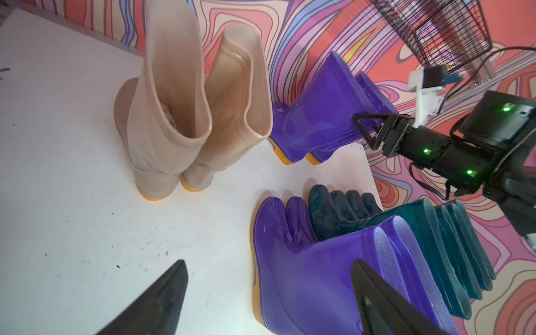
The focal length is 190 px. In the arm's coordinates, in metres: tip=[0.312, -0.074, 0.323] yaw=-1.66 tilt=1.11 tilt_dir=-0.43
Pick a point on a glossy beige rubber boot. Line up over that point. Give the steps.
Glossy beige rubber boot: at (237, 88)
Spot straight below the gripper: (168, 279)
Offset right in the image: about -0.006 m, ignoring height (the point only appears right of the landing spot because of the viewpoint)
Offset up in the image: about 0.190 m
Image right, in the arm's axes = (cos(yaw), sin(yaw)) = (cos(-1.66), sin(-1.66)) = (-0.089, -0.996)
Image up, in the arm's axes = (-sin(yaw), cos(yaw)) = (0.996, -0.089)
Move = offset right * image right + offset up * image up = -0.006 * (-0.089, -0.996) + 0.190 * (0.996, -0.089) = (0.190, -0.011) m
Target = tip + move = (0.312, -0.074) + (0.190, -0.011) = (0.502, -0.085) m
Distance to move = sqrt(0.190^2 + (-0.011)^2) = 0.190 m
Lined up before the move (within 0.02 m)? 0.190 >= 0.02, so no
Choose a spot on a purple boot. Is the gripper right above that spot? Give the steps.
Purple boot: at (313, 123)
Spot straight below the gripper: (168, 279)
Offset right in the image: about 0.215 m
Offset up in the image: about 0.300 m
Image right, in the arm's axes = (cos(yaw), sin(yaw)) = (cos(-1.66), sin(-1.66)) = (-0.089, -0.996)
Image up, in the arm's axes = (-sin(yaw), cos(yaw)) = (0.996, -0.089)
Move = offset right * image right + offset up * image up = 0.215 * (-0.089, -0.996) + 0.300 * (0.996, -0.089) = (0.280, -0.241) m
Target = tip + move = (0.312, -0.074) + (0.280, -0.241) = (0.592, -0.315) m
Distance to move = sqrt(0.280^2 + (-0.241)^2) = 0.369 m
Lined up (within 0.02 m)? 0.369 >= 0.02, so no
